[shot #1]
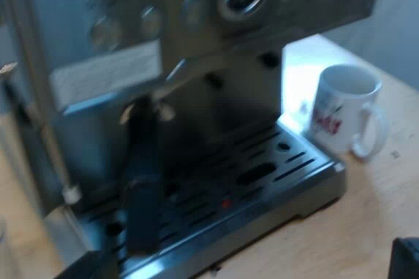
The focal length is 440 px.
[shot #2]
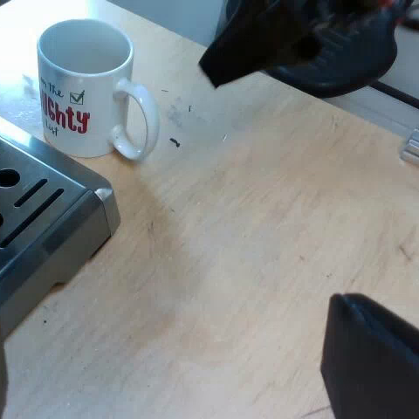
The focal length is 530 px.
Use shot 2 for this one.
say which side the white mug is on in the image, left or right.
Left.

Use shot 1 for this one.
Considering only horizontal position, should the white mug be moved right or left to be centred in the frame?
Left.

